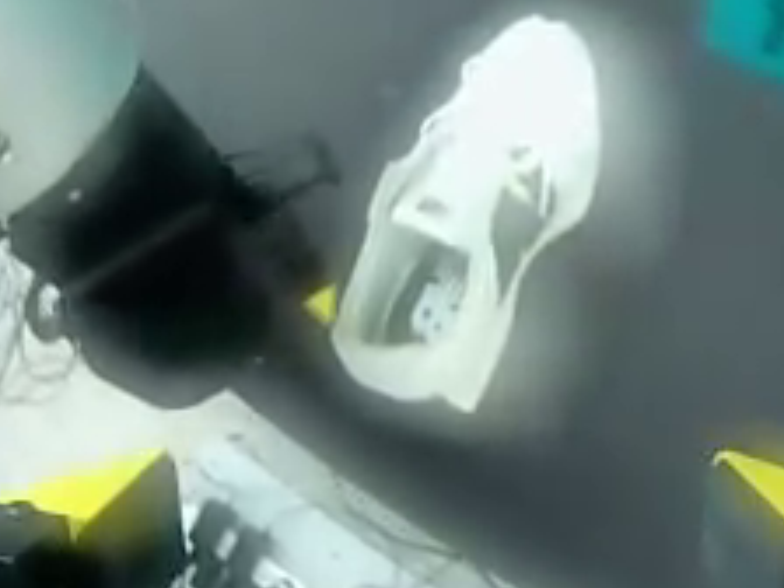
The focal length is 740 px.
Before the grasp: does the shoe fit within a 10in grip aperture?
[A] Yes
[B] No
A
